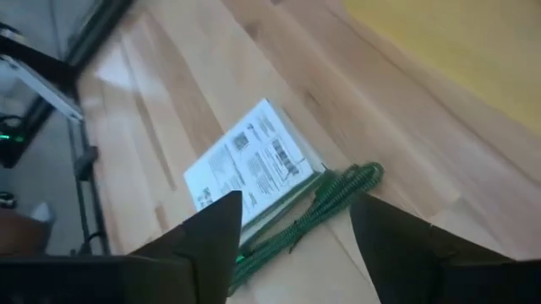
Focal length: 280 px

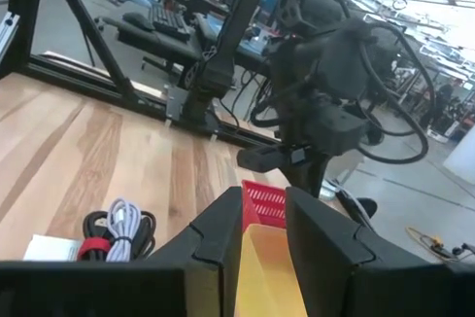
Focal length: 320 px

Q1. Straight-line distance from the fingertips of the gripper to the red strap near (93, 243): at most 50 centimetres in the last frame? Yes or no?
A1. yes

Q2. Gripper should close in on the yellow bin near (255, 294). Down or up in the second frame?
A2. down

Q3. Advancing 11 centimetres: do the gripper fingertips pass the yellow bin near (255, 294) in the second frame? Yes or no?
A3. no

